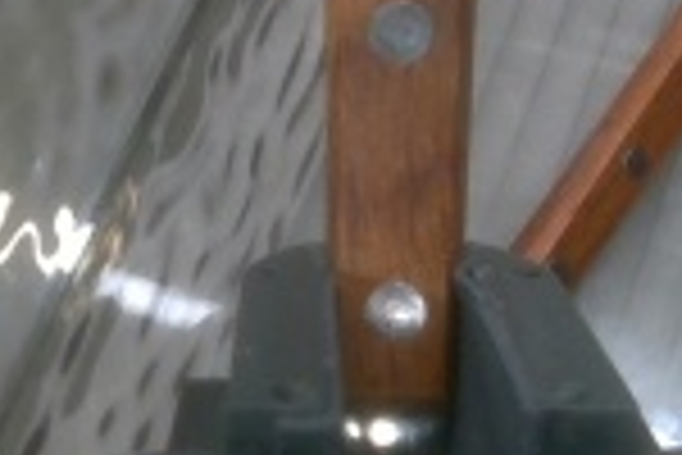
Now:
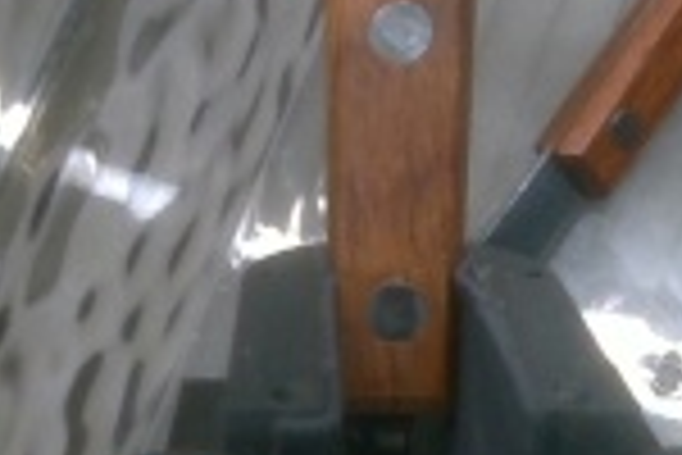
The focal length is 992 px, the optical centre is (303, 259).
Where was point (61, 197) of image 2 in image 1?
[92, 332]
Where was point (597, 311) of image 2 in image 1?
hidden
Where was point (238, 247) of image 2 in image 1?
hidden
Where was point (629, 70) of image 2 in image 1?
[560, 226]
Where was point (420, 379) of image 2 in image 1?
moved
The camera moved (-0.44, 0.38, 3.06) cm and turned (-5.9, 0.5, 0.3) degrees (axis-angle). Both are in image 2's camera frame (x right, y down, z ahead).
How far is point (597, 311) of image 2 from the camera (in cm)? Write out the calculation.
Same point in image 1: hidden, so can't triangulate
Depth ~ 15.9 cm
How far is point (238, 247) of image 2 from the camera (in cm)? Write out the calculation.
Same point in image 1: hidden, so can't triangulate
Depth ~ 17.4 cm
